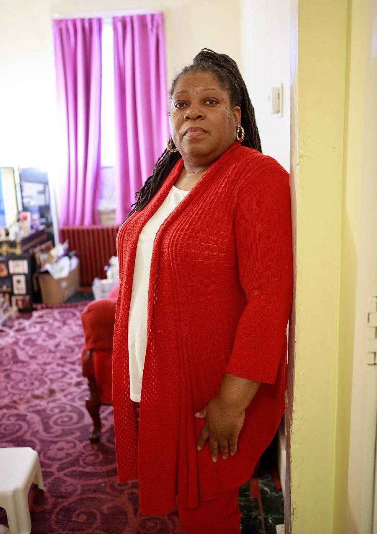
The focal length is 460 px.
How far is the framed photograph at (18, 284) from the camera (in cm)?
422.7
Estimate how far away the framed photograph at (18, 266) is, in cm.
419.5
